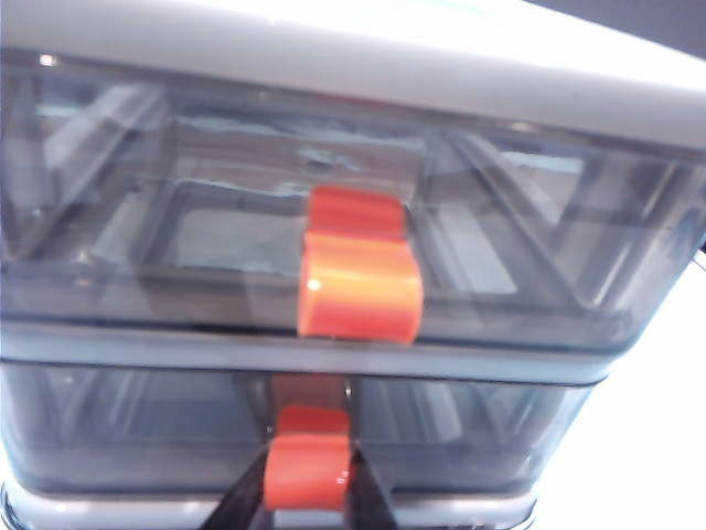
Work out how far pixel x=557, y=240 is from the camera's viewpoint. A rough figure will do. It's roughly 9 centimetres from the lens.
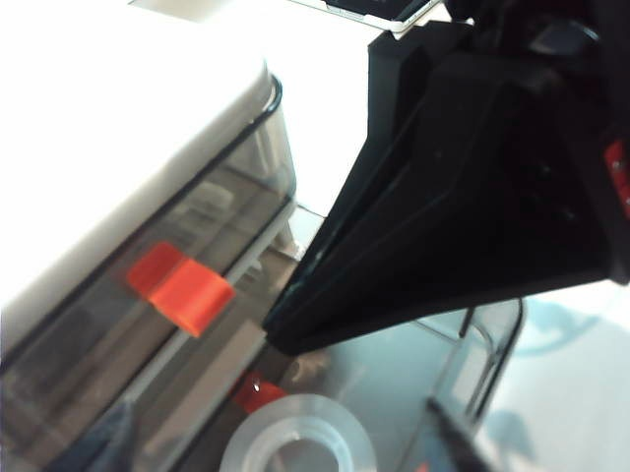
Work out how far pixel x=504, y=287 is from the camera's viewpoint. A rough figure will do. It's roughly 11 centimetres from the lens.
